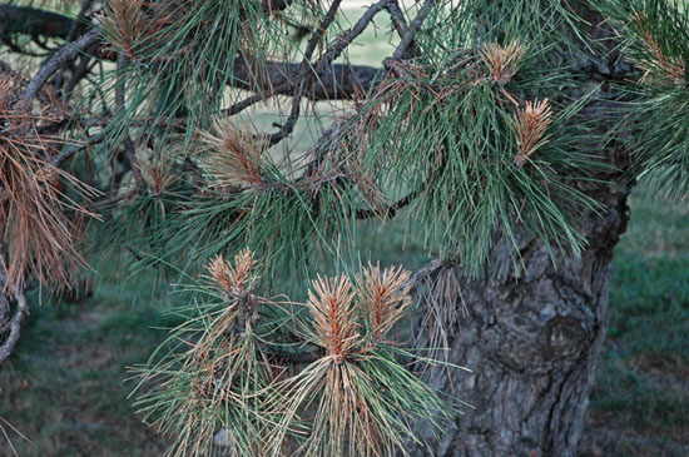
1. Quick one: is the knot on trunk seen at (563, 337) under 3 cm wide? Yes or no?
No
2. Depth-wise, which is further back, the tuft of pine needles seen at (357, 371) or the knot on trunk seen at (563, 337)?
knot on trunk
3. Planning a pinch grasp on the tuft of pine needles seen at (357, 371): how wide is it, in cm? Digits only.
14.5
